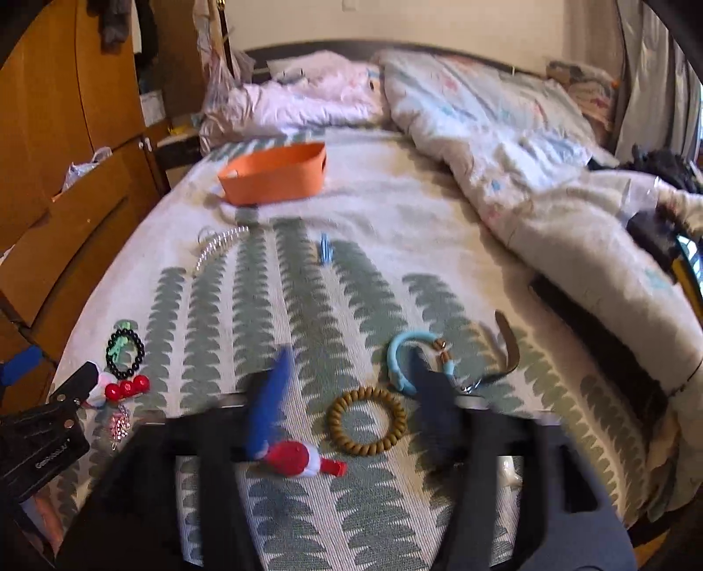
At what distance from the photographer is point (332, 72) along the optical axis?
2.858 feet

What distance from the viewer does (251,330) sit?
0.27m

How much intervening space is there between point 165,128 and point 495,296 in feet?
6.61

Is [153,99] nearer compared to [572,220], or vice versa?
[572,220]

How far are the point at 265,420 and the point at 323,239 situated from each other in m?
0.29

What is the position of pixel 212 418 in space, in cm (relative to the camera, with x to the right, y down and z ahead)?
(-4.1, 4.1, 6.8)

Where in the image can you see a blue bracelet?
[406, 358]

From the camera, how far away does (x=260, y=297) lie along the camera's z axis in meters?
0.30

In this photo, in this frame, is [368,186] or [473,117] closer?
[368,186]

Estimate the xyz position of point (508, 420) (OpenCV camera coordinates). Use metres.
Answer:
(0.050, 0.043, 0.066)

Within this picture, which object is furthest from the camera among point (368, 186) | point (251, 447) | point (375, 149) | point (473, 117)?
point (473, 117)

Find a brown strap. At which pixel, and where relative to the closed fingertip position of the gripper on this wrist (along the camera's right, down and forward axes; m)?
(510,347), offset (0.153, 0.025, 0.090)

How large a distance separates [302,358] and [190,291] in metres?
0.19

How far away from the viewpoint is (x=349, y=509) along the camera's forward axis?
143 mm

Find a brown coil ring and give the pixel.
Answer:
(368, 419)

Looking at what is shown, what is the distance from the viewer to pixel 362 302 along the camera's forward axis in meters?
0.27

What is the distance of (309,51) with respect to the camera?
3.675 feet

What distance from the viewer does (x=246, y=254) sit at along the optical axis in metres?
0.37

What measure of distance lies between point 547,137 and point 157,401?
115.7 cm

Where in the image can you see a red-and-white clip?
[298, 459]

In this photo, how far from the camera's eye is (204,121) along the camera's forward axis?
0.83 metres
